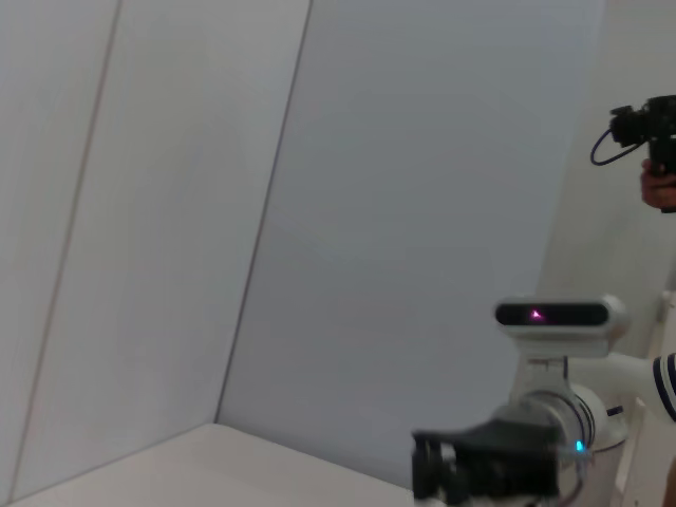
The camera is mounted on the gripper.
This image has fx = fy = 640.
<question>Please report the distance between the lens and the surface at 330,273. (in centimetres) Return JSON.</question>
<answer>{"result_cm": 91.9}</answer>
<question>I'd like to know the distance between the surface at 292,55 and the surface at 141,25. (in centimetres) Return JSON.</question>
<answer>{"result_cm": 35.5}</answer>
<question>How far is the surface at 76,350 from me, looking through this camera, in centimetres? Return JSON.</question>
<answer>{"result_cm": 60.6}</answer>
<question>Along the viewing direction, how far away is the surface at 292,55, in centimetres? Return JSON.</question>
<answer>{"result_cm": 91.9}</answer>
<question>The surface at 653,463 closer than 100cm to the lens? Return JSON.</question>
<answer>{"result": false}</answer>
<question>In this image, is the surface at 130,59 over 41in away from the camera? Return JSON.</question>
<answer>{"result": false}</answer>
